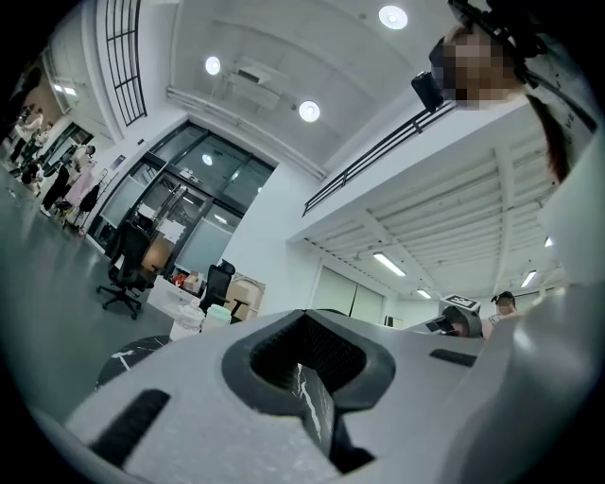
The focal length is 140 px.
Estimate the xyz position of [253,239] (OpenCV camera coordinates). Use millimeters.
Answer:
(-1112, -43, 3140)

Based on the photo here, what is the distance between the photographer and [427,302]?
4.147 meters

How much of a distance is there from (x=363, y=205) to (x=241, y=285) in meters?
2.676

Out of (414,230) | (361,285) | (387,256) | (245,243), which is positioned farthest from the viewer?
(361,285)

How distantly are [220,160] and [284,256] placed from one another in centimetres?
326.2

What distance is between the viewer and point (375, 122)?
269.0cm

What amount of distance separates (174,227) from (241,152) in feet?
9.402

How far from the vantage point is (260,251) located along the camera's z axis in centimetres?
315.0

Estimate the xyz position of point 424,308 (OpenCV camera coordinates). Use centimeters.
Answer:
(461.9, 254.7, 413.0)

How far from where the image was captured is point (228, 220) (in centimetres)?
326.5

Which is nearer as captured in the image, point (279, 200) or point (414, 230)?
point (414, 230)

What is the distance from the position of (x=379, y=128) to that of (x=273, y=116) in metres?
2.942

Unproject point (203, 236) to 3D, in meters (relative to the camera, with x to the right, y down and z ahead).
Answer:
(-2.282, -0.109, 2.907)

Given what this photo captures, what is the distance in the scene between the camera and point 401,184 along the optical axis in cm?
133.9

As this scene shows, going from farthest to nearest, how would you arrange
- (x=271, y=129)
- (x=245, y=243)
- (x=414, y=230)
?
1. (x=271, y=129)
2. (x=245, y=243)
3. (x=414, y=230)

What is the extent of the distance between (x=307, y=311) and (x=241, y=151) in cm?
498.8

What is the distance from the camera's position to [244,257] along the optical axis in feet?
9.694

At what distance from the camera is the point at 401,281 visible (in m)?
3.955

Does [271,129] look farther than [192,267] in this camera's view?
Yes

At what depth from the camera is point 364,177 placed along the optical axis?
70.05 inches

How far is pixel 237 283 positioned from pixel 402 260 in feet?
11.985

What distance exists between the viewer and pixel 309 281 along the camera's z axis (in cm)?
359.3

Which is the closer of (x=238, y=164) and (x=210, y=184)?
(x=210, y=184)
